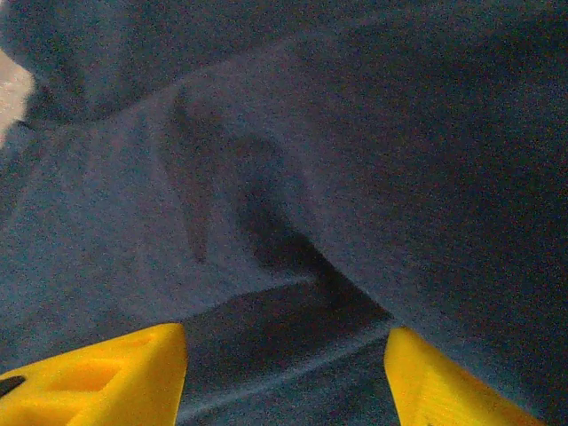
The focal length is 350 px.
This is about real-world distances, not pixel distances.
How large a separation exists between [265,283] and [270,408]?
45 mm

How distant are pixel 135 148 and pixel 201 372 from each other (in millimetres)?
83

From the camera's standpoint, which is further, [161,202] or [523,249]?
[161,202]

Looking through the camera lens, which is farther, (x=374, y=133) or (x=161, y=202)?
(x=161, y=202)

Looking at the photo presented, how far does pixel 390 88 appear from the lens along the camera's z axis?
0.281 feet

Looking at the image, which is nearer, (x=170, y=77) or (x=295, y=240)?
(x=295, y=240)

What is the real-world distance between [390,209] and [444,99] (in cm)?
2.9

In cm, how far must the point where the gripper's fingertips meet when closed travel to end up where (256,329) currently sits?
2.1

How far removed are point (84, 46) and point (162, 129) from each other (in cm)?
5.7

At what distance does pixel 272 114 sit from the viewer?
0.320ft

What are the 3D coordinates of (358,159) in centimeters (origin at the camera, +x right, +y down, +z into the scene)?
(1.7, -1.3, 8.6)

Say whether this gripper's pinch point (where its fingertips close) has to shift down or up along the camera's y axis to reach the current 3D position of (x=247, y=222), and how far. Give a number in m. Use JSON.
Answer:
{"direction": "up", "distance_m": 0.031}

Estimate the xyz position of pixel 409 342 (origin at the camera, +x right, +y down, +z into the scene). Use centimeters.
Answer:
(2.8, 3.0, 8.0)

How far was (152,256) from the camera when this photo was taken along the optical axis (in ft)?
0.42

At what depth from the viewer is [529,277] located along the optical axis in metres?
0.07

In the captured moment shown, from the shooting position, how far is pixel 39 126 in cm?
15.4

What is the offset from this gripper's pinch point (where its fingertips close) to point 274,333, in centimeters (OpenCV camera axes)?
(-0.4, 0.3, 1.5)

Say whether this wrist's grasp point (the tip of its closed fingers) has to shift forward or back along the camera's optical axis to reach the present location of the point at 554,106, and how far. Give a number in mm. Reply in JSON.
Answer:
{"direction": "back", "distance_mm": 19}

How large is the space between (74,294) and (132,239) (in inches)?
1.90

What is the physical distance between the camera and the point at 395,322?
0.09m

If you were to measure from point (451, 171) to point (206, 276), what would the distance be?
0.08 m

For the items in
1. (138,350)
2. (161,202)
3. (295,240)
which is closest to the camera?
(138,350)

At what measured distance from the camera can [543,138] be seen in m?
0.07

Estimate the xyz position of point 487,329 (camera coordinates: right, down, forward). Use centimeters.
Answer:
(4.3, 2.6, 7.3)

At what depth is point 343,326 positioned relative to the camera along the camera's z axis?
9.9 cm

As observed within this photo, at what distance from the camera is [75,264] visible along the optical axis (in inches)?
5.94

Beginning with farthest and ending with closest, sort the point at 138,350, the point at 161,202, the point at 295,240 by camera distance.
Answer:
the point at 161,202
the point at 295,240
the point at 138,350
